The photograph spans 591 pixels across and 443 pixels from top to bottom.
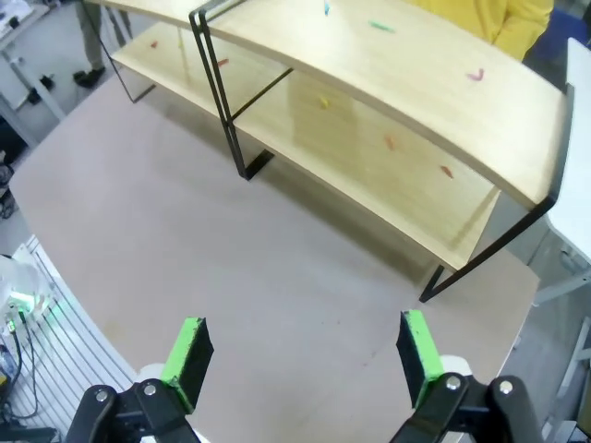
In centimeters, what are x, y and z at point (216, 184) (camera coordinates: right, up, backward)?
(-15.7, 8.6, -64.2)

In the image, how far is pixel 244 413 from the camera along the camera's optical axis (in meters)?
0.47

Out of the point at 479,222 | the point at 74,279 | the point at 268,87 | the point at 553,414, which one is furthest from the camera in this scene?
the point at 553,414

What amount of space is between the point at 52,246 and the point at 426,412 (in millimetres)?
779

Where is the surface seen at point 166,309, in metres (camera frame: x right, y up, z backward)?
(-0.227, -0.144, -0.543)

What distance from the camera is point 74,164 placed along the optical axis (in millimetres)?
686

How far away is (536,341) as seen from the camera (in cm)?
119.9

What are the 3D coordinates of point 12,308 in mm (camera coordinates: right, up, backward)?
(-731, -209, -614)

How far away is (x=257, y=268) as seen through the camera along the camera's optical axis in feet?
1.87

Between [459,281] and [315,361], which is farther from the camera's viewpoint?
[459,281]

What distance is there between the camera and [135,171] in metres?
0.67

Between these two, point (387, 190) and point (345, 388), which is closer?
point (387, 190)

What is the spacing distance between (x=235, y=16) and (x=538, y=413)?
5.834 ft

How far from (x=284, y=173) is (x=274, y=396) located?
40.9cm

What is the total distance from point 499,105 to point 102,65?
256.0 centimetres

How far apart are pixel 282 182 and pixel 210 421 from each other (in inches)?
17.80

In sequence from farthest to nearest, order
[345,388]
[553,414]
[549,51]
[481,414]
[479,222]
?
[549,51]
[553,414]
[345,388]
[479,222]
[481,414]

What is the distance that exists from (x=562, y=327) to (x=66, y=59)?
4036 mm

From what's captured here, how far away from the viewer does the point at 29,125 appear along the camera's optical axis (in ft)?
6.29

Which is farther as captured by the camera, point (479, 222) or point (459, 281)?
point (459, 281)

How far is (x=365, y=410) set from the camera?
1.527ft

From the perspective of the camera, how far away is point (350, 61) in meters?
0.29

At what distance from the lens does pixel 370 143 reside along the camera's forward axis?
0.47 m
